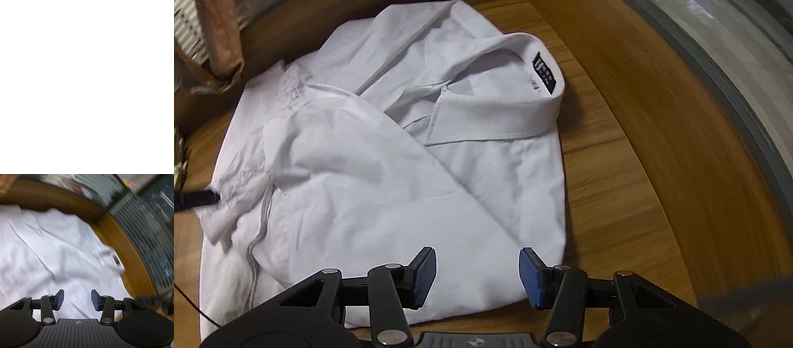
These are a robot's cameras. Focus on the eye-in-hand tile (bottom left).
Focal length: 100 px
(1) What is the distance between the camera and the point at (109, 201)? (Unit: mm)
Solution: Looks like 486 mm.
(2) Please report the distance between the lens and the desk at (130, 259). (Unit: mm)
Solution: Its depth is about 500 mm.
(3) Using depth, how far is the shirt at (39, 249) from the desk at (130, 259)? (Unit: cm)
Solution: About 43.9 cm.
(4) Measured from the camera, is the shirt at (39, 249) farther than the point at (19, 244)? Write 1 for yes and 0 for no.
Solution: 1
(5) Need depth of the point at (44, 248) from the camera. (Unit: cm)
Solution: Its depth is about 26.3 cm.
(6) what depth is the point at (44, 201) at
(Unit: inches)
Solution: 12.7 in.
